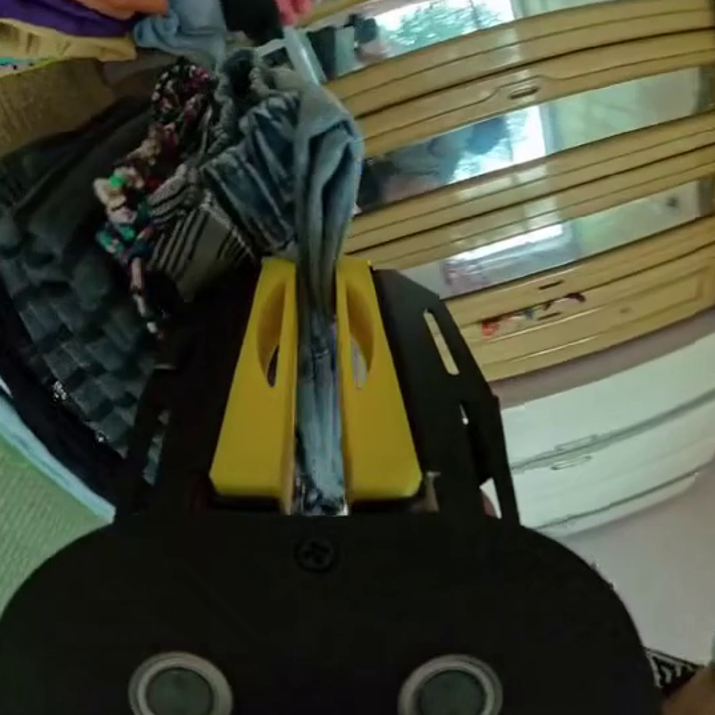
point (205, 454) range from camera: 6.9 centimetres
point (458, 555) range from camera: 5.5 centimetres
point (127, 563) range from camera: 4.8 centimetres
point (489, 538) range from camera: 5.7 centimetres
